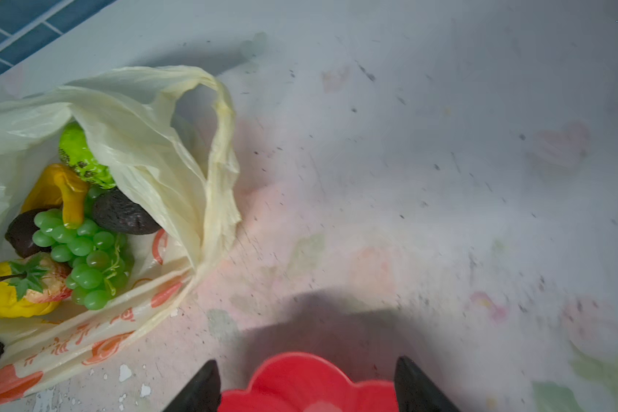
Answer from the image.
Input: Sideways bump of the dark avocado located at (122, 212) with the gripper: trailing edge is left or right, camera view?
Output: Right
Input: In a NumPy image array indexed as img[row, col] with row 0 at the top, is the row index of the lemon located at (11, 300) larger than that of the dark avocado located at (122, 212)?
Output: Yes
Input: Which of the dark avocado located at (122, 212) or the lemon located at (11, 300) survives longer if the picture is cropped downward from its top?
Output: The lemon
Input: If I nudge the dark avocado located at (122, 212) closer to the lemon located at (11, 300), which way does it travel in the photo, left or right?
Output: Left
